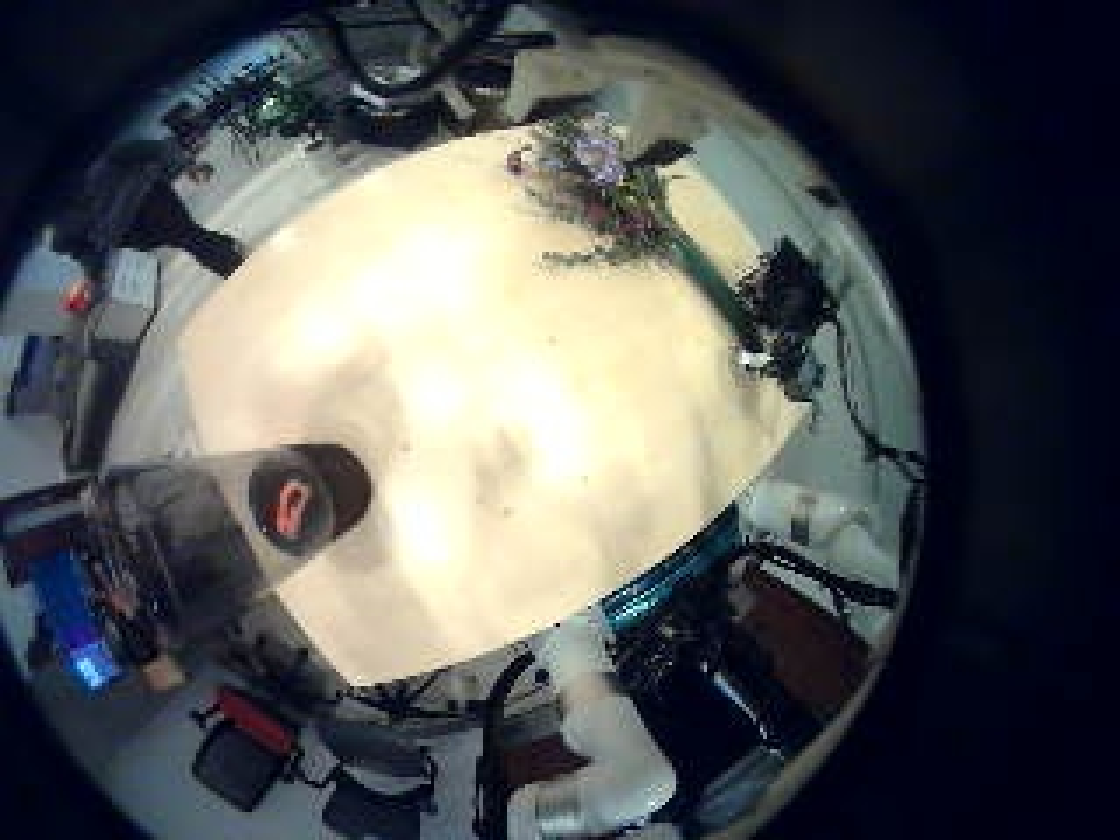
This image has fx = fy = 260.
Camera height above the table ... 0.307 metres
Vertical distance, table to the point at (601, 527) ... 0.000 metres
